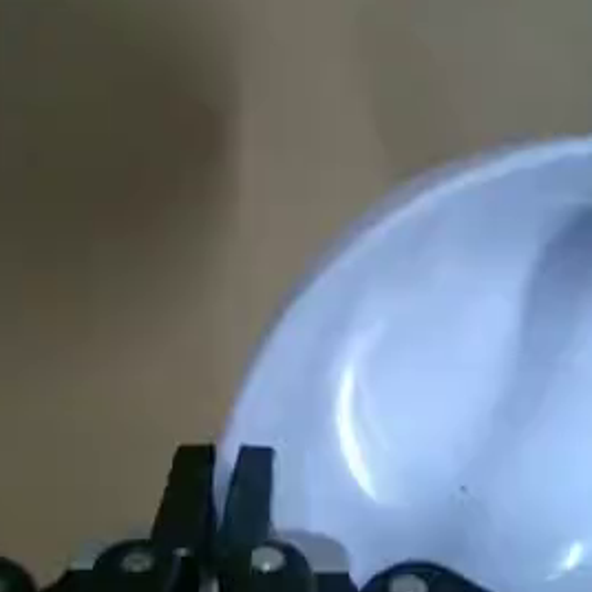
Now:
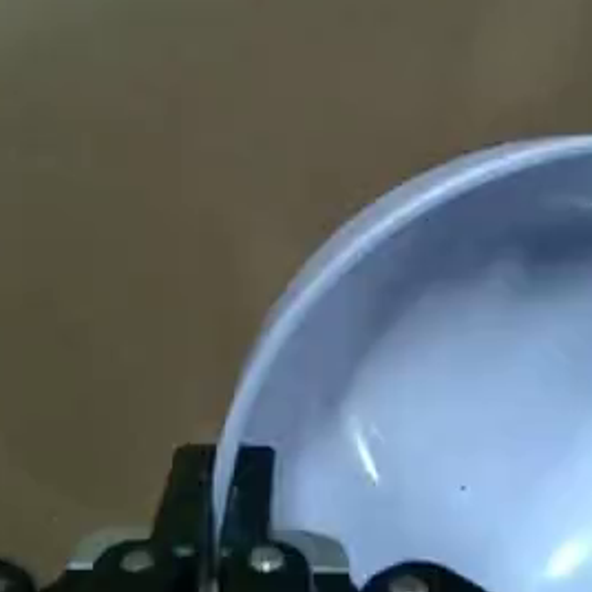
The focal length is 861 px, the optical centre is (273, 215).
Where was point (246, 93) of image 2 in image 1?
[370, 6]
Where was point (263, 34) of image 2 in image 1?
out of view
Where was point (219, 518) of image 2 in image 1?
on the gripper
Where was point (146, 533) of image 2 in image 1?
on the gripper
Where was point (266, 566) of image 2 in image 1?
on the gripper
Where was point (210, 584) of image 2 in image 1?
on the gripper
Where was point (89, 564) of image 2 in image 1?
on the gripper
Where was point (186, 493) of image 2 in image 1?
on the gripper
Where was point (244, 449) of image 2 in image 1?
on the gripper
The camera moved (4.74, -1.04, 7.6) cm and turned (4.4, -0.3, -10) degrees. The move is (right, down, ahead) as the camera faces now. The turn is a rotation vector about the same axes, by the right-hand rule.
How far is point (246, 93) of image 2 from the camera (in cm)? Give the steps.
In image 1: (370, 6)
Lens distortion: small
Corrected for the turn = (370, 6) rotated by (-4.4, 0.3, 10) degrees = (402, 94)
Shift in x = 402 - 246 = 156 px
Pixels from centre = 402 - 273 = 129 px
Depth = (focal length * move right - pixels from centre * move ahead) / shift = (861 * 4.74 - 129 * 7.6) / 156 = (4081.14 - 980.4) / 156 = 3100.74 / 156 = 19.9 cm
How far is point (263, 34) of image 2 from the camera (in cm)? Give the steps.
In image 1: out of view, so can't triangulate
Depth ~ 19.3 cm
